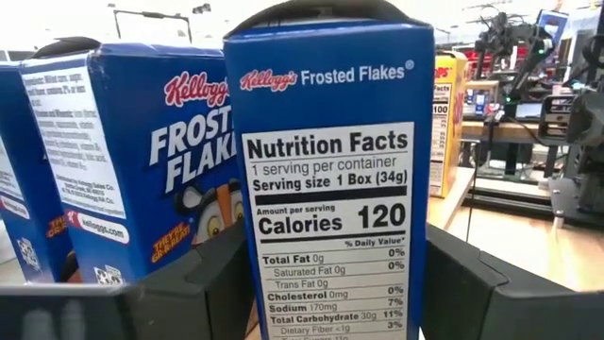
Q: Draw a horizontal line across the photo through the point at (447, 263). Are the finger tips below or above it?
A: above
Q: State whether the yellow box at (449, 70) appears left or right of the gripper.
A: right
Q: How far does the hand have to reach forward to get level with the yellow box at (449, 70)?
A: approx. 158 millimeters
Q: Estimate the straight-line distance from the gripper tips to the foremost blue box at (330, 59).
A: approx. 67 millimeters
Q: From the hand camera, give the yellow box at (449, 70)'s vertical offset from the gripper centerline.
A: up by 49 millimeters
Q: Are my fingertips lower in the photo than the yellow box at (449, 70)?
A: yes
